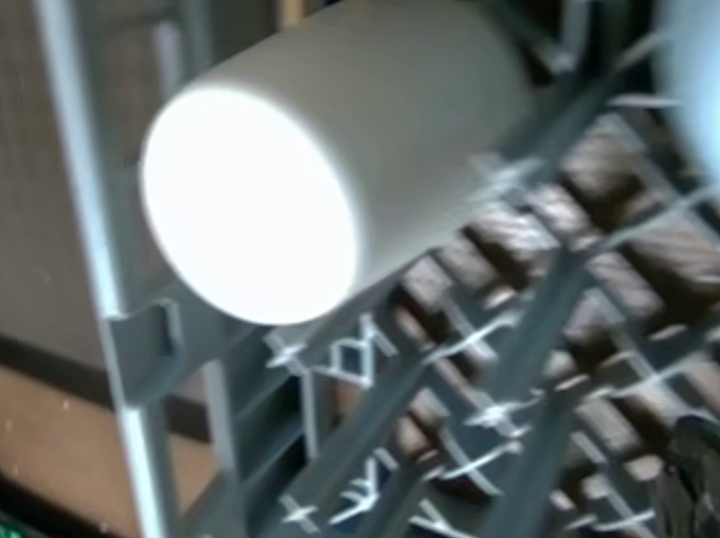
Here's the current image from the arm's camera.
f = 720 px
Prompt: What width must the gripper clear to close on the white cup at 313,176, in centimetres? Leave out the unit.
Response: 5.8

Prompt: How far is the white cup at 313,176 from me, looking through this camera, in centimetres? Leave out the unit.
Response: 13.8

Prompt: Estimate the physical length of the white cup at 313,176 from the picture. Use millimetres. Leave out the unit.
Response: 103

